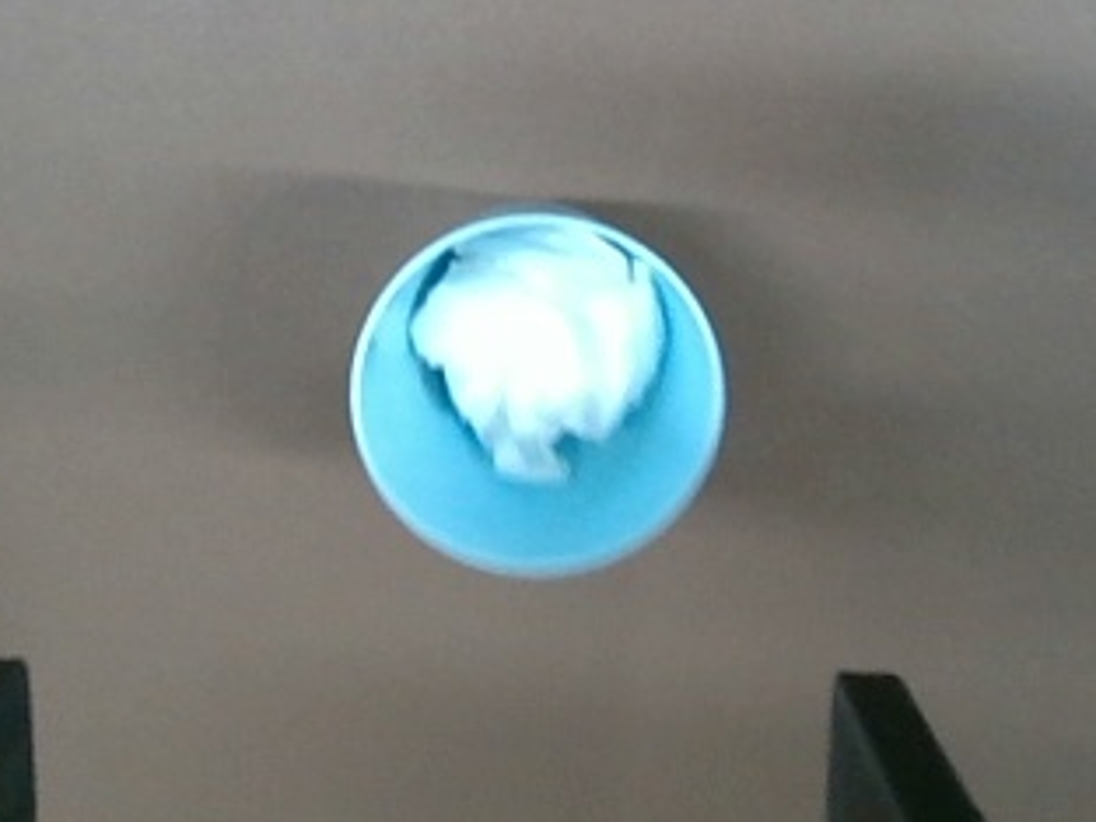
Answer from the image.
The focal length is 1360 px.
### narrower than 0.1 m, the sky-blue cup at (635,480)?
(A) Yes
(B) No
(A) Yes

